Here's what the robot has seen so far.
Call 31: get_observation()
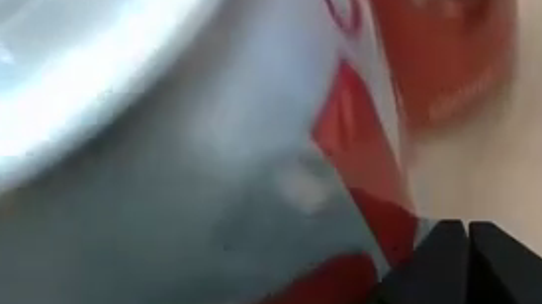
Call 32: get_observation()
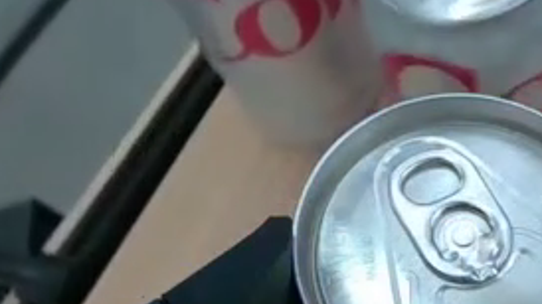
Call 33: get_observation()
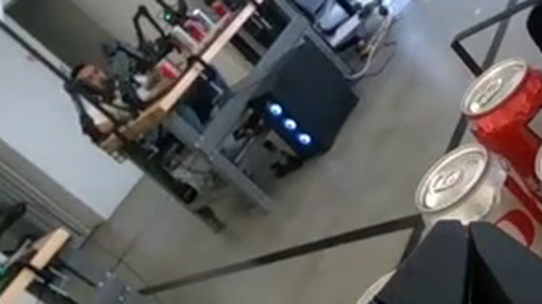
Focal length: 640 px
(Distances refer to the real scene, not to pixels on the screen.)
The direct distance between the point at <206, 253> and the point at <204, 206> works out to 12.1 inches.
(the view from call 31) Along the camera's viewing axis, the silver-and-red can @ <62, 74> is 3.2 inches out.
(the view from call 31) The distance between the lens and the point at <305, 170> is 3.3 inches.
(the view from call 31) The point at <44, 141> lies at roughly 3.1 inches from the camera.
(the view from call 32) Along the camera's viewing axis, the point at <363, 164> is 3.9 inches out.
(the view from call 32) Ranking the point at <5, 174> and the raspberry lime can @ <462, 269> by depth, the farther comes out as the point at <5, 174>.
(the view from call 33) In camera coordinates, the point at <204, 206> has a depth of 164.9 inches.
